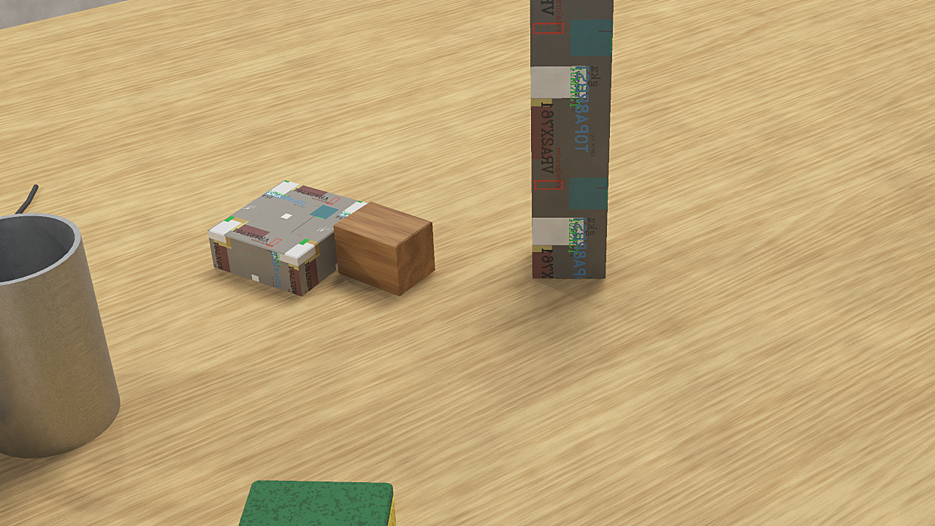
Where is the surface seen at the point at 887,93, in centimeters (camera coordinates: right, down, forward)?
(35.1, -14.2, 99.8)

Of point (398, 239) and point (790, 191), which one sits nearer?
point (398, 239)

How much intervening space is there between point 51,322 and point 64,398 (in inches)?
1.84

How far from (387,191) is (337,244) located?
118 millimetres

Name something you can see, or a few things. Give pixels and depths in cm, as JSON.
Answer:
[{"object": "block", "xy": [385, 248], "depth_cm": 74.5}]

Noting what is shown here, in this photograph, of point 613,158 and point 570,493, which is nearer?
point 570,493

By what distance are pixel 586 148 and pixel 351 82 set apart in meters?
0.391

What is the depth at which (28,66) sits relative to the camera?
111.9cm

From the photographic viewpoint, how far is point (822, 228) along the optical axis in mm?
813

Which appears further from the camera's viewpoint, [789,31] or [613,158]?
[789,31]

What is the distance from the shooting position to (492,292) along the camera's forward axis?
760 mm

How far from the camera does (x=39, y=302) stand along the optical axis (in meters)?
0.595

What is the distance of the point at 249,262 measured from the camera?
77.5 centimetres

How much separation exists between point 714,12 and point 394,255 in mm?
571

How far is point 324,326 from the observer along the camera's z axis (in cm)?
73.4

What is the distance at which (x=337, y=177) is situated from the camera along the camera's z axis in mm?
902

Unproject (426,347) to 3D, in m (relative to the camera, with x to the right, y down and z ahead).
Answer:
(-0.025, 0.050, 0.711)

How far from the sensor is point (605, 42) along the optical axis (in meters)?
0.684
